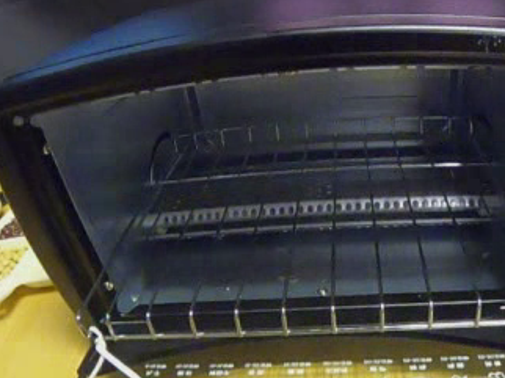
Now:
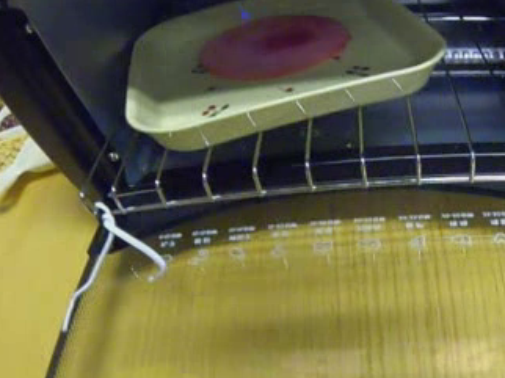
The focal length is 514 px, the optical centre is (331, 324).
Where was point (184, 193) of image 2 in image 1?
[171, 328]
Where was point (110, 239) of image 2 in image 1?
[100, 362]
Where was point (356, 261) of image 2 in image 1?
out of view
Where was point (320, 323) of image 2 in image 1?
out of view
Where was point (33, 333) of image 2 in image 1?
out of view
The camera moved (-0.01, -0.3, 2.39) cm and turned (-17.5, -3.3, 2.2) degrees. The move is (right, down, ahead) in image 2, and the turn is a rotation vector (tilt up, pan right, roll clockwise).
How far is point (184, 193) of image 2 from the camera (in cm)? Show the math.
Match in image 1: (171, 328)
Lens distortion: too large to triangulate
Depth ≈ 24.3 cm
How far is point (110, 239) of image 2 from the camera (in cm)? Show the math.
Match in image 1: (100, 362)
Lens distortion: too large to triangulate
Depth ≈ 25.6 cm
